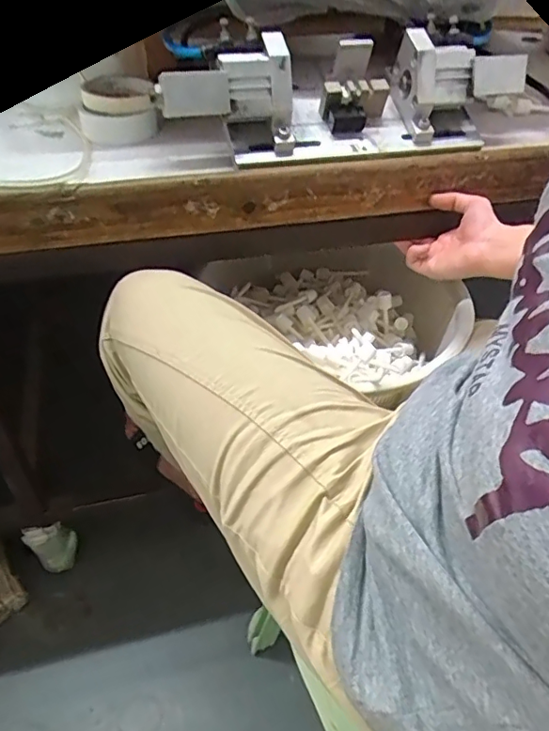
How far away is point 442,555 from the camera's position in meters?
0.281

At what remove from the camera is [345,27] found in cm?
61.8

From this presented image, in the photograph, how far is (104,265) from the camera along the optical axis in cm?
60.1

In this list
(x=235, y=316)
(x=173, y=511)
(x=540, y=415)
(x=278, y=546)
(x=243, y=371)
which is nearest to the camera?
(x=540, y=415)

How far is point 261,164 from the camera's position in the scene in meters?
0.556

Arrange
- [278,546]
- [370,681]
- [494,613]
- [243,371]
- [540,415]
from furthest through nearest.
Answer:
[243,371] > [278,546] > [370,681] > [494,613] > [540,415]

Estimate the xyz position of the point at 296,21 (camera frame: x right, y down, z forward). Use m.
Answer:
(0.023, -0.364, 0.566)

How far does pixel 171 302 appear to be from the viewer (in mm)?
486

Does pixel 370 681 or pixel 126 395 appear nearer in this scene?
pixel 370 681

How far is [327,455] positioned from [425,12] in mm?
503

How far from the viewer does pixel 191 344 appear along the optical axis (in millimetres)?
457

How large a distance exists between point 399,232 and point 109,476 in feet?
2.019

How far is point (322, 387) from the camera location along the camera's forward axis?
0.439m

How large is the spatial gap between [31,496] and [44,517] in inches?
1.80

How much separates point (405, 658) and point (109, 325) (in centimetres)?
38.6

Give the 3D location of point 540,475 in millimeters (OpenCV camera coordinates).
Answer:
(86, 36, 174)

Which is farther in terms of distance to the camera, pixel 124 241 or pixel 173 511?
pixel 173 511

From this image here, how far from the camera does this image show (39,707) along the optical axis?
82.8 centimetres

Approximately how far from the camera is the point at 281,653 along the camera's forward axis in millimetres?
901

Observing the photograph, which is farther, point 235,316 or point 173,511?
point 173,511

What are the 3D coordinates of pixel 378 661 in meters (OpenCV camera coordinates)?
(0.060, 0.170, 0.308)

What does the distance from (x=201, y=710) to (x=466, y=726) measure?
0.721 metres

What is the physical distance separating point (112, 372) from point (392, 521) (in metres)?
0.353
